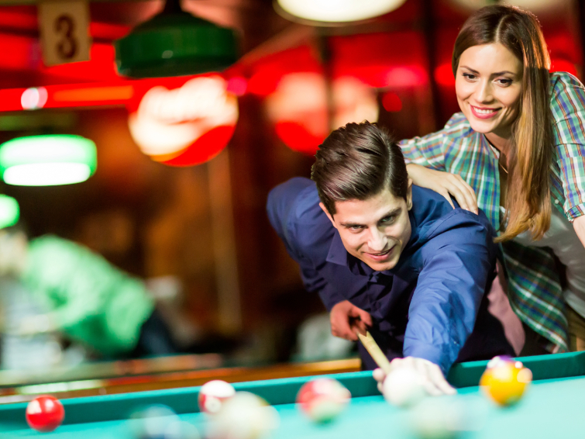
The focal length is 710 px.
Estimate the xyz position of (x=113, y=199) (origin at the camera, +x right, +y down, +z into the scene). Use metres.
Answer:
(-1.76, -0.19, 7.10)

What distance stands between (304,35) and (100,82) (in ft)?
7.17

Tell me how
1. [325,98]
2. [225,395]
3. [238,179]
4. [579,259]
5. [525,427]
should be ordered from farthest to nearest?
[238,179] > [325,98] > [579,259] > [225,395] > [525,427]

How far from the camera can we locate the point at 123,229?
7152mm

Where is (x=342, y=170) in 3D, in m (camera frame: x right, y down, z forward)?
(0.14, -0.13, 1.95)

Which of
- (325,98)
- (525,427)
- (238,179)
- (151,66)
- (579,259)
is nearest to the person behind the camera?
(525,427)

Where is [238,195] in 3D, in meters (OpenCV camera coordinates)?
(-0.52, -0.23, 6.87)

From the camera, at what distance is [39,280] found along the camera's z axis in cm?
518

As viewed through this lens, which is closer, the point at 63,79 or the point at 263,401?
the point at 263,401

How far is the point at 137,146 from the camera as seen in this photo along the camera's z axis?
7157 millimetres

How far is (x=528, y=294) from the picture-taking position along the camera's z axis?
242 cm

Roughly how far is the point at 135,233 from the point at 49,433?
576cm

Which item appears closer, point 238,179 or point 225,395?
point 225,395

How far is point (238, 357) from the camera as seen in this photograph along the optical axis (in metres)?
6.17

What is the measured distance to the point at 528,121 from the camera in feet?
6.68

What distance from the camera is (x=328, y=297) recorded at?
2.82 meters

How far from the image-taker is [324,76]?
18.8 feet

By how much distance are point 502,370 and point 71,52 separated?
9.61ft

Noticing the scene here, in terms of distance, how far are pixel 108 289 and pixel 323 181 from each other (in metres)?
3.62

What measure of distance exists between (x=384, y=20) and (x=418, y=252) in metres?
3.58

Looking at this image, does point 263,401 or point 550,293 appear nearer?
point 263,401

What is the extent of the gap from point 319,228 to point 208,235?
15.6ft

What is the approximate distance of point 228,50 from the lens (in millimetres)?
2911
